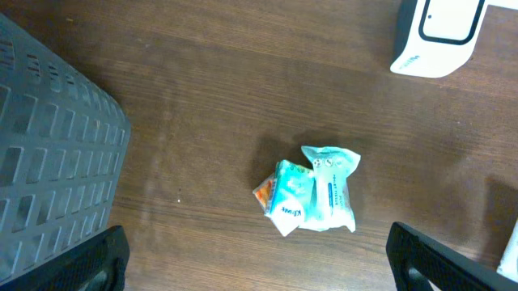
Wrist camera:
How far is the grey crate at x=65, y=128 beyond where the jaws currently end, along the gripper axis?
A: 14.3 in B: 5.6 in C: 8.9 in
B
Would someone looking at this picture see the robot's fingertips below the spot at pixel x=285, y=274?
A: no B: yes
A
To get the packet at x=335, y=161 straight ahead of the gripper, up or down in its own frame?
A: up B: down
B
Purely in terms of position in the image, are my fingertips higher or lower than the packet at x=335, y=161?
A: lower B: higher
A
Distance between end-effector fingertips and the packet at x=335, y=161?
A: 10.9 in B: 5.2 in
A
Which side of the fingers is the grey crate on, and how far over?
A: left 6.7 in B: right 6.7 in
A
